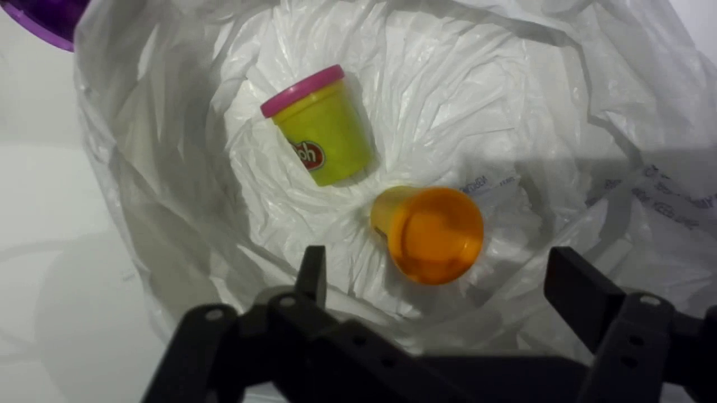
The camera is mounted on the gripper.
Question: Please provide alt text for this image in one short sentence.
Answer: A gripper is positioned near two small lidded tubs on a white plastic bag.

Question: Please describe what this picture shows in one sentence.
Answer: Two small yellow tubs, one with a pink lid and the other with an orange lid, rest on a crumpled white plastic bag, with the dark jaws of a gripper visible at the bottom.

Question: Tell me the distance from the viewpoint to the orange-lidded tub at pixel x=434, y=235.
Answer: About 0.204 metres.

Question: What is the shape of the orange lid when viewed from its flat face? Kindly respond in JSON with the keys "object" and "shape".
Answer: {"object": "orange lid", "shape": "round"}

